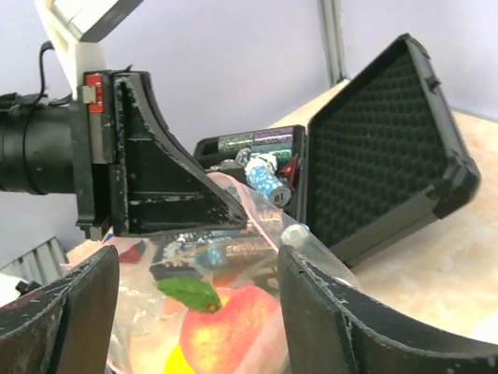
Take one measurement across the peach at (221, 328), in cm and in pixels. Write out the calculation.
Actual size ≈ 6.8 cm
Edges: (190, 366), (257, 286)
Size in the image = sqrt((257 - 190)^2 + (366 - 286)^2) = 104 px
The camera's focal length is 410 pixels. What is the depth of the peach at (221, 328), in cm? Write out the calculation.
Depth = focal length * actual size / size in the image = 410 * 6.8 / 104 = 26.8 cm
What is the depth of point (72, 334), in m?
0.092
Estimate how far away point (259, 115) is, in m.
0.914
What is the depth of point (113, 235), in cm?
26.7
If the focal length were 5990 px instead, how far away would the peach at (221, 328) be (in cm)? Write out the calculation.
Depth = focal length * actual size / size in the image = 5990 * 6.8 / 104 = 391.7 cm
